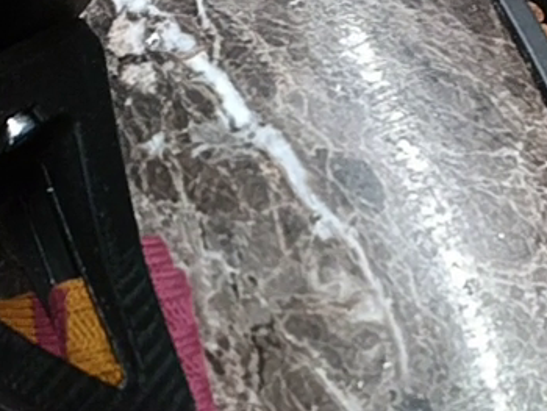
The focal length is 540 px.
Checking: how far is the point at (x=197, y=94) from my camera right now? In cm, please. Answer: roughly 13.2 cm
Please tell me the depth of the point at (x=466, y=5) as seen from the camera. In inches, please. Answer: roughly 5.3 in
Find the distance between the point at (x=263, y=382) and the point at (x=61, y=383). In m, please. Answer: roughly 0.050 m
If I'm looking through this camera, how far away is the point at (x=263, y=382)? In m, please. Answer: roughly 0.115 m
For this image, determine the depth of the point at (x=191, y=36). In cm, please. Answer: roughly 13.6 cm
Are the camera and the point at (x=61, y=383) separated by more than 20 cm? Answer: no
